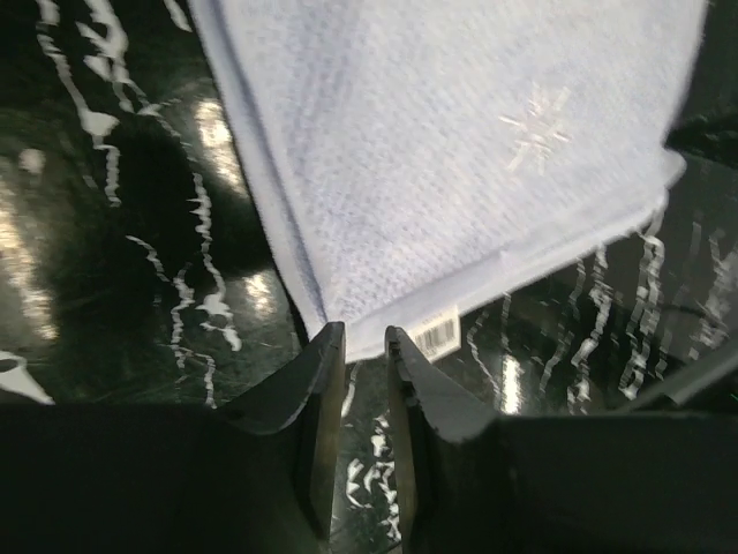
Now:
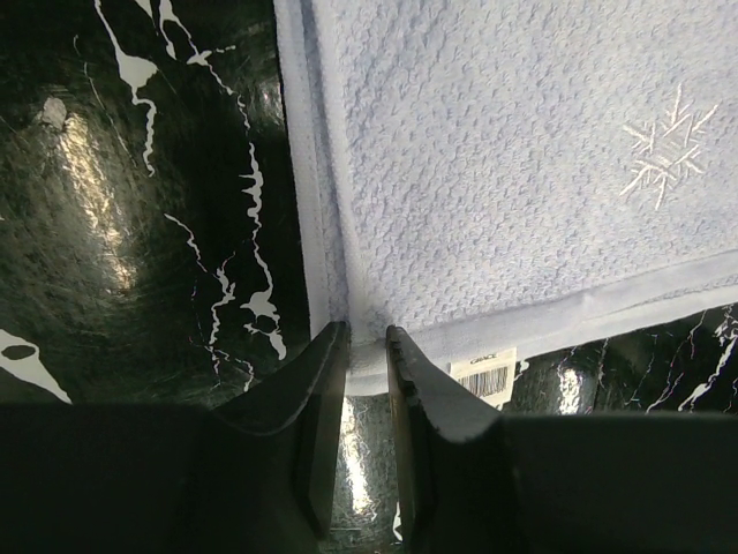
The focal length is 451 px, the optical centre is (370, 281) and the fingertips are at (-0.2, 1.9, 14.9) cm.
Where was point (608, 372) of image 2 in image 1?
[527, 307]
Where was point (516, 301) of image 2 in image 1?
[449, 268]
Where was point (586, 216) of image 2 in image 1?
[487, 191]
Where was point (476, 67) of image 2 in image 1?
[377, 99]
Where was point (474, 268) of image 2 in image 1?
[409, 248]
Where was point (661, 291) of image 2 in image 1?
[560, 236]
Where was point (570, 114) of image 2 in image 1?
[457, 118]
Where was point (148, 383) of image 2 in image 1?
[122, 382]
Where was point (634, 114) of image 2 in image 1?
[506, 107]
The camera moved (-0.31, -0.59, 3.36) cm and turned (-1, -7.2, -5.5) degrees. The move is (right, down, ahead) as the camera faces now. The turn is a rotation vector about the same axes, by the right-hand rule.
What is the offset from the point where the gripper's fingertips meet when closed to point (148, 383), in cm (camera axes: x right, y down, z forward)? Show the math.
Match in image 1: (122, 382)
Lens distortion: small
With the camera's turn undone = (122, 382) rotated by (1, 7.2, 5.5) degrees = (185, 348)
Shift in x = 185 - 148 = 37 px
Pixels from centre = 185 - 370 = -185 px
Depth = (focal length * move right - pixels from centre * move ahead) / shift = (451 * (-0.31) - (-185) * 3.36) / 37 = (-139.81 - (-621.6)) / 37 = 481.79 / 37 = 13.0 cm
Right of the camera = (x - centre x) * depth / focal length = (148 - 370) * 13.0 / 451 = -6.4 cm
Down from the camera = (y - centre y) * depth / focal length = (383 - 281) * 13.0 / 451 = 2.9 cm
From the fingertips = (right, down, depth) - fingertips = (-6.4, 2.9, 13.0) - (-0.2, 1.9, 14.9) = (-6.2, 1.0, -1.9) cm
Between the fingers? no
